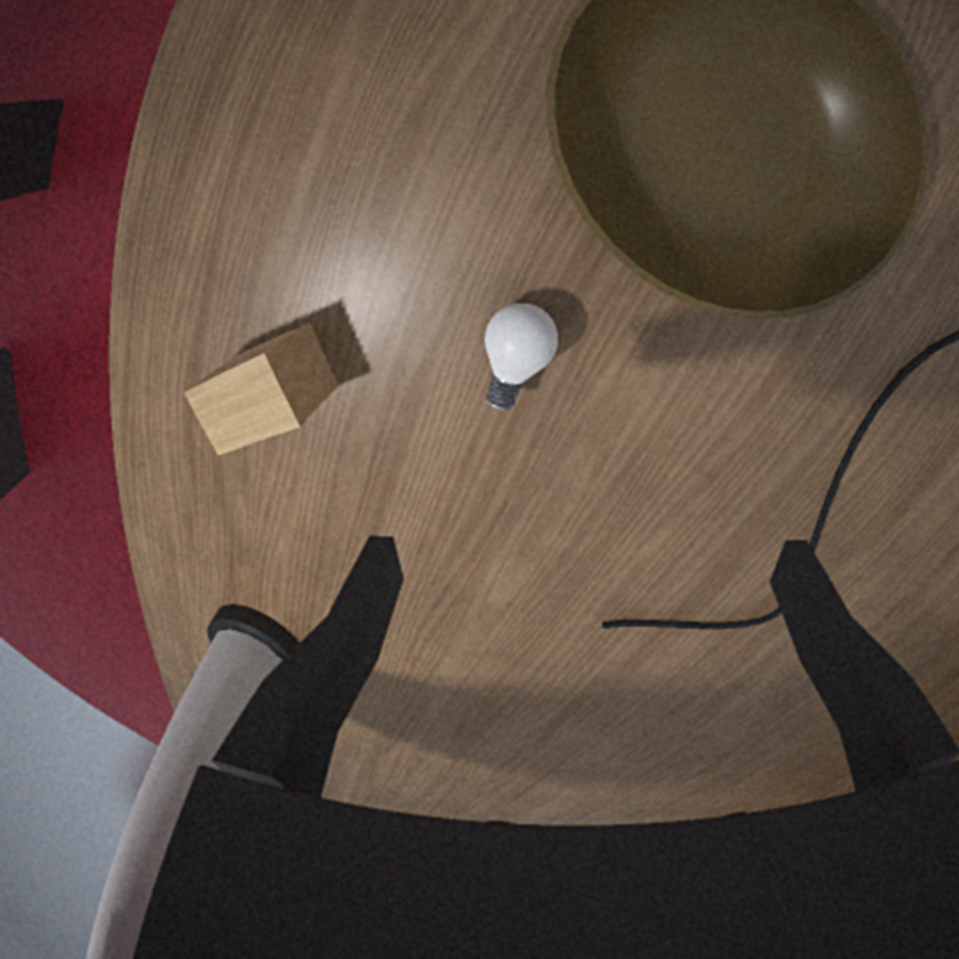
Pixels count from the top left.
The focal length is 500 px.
Question: Please say whether the bowl near (739, 146) lies to the right of the robot's hand. (Y/N)
Answer: Y.

Question: How much approach distance remains between the fingertips and the spot at pixel (739, 206)? Use centimetres.
Answer: 11.8

Question: depth from camera for the block near (263, 391)
Use centimetres.
Answer: 19.4

Question: how far in front of the tool tip is the bowl near (739, 146), along the approach
Use centimetres.
Answer: 11.8

Question: Are the gripper fingertips closer than 7 centimetres to the bulb near (517, 350)? (Y/N)
Answer: N.

Question: gap between jaw tips and the spot at pixel (318, 135)? Use centimetres.
Answer: 21.2

